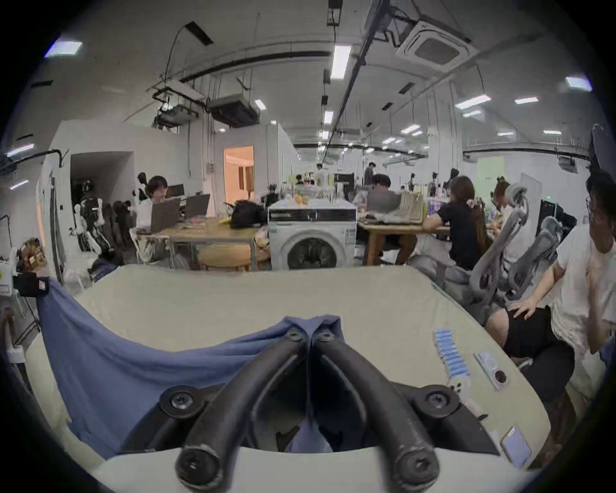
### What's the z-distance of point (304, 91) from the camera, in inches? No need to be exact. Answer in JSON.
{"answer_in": 200}

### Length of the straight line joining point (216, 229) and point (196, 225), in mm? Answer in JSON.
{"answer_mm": 222}

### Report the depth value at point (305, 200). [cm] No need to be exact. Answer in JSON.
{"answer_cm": 127}

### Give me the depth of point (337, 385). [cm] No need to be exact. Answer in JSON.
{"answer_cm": 6}

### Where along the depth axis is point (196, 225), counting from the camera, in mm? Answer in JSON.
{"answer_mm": 1157}

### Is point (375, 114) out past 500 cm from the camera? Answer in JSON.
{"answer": true}

